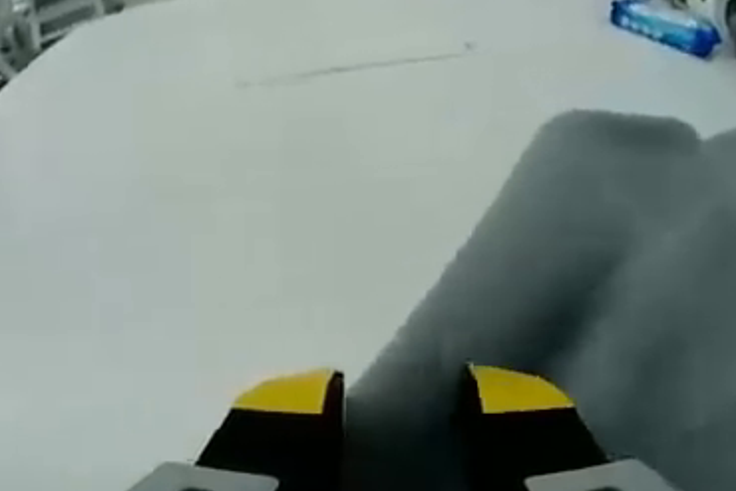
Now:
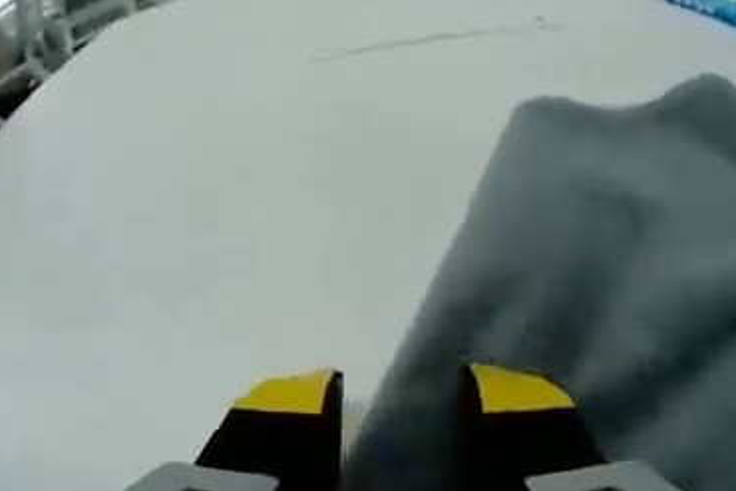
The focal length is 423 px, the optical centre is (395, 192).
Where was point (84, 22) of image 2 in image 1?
[53, 19]
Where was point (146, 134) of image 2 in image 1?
[78, 152]
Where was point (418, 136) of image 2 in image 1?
[311, 170]
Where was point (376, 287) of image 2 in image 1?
[239, 320]
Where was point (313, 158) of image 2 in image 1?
[211, 188]
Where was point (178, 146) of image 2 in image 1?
[102, 167]
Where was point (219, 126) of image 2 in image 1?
[140, 149]
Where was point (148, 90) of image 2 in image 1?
[88, 105]
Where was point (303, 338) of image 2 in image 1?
[171, 362]
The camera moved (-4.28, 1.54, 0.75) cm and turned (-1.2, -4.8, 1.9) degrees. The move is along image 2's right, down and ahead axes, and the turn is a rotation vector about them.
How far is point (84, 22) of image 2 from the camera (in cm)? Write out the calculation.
Match in image 1: (53, 19)
Lens distortion: too large to triangulate
Depth ≈ 165.8 cm
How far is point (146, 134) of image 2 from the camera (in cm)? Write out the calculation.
Match in image 1: (78, 152)
Lens distortion: too large to triangulate
Depth ≈ 28.7 cm
